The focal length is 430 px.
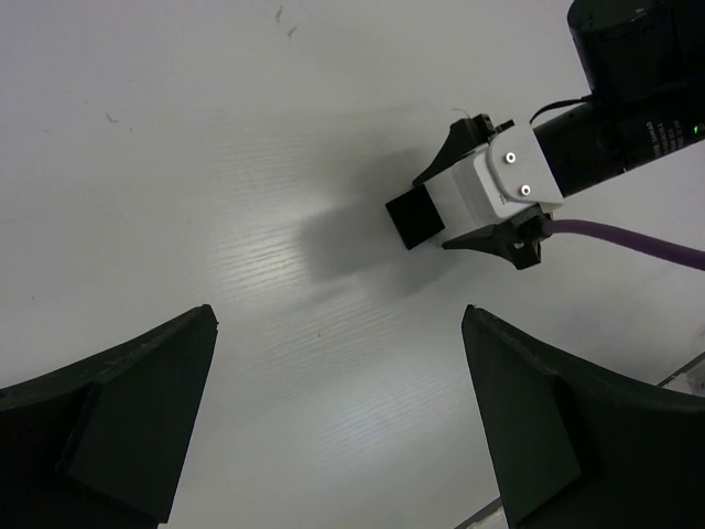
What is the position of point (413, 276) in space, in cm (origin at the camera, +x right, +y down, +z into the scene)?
(5.2, 1.0, 39.8)

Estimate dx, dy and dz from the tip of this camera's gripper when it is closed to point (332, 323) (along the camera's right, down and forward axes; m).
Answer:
(-0.014, 0.030, 0.210)

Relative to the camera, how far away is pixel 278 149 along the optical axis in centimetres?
35.4

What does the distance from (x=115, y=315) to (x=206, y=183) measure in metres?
0.11

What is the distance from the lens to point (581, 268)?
0.50 metres

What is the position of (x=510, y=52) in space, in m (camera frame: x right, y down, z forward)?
(0.175, -0.241, 0.486)

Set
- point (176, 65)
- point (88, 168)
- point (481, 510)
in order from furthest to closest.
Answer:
point (481, 510) > point (176, 65) > point (88, 168)

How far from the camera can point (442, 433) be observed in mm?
394

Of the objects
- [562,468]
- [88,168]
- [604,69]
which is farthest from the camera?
[88,168]

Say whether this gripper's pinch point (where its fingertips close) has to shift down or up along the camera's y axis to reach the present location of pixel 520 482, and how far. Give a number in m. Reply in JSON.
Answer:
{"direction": "down", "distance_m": 0.033}

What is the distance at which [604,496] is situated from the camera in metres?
0.07

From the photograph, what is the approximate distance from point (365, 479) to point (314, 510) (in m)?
0.05

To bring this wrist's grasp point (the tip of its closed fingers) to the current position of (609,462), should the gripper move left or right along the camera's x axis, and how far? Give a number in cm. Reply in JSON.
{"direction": "right", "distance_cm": 4.6}

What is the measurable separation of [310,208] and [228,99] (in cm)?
10.7

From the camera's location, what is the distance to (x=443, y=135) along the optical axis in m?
0.43

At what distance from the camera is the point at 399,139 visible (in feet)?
1.34

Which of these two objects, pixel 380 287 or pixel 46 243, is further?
pixel 380 287

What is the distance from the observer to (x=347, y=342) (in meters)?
0.36

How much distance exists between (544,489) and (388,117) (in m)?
0.37

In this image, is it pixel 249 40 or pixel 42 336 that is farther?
pixel 249 40

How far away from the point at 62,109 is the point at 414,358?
0.33 meters

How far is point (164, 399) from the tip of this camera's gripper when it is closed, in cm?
6.0

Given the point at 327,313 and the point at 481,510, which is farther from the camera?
the point at 481,510

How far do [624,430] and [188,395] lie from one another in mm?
111

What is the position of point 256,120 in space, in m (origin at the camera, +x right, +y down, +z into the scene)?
(-0.082, -0.117, 0.349)

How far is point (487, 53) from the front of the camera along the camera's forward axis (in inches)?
18.51

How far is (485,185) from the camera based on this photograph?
0.24 m
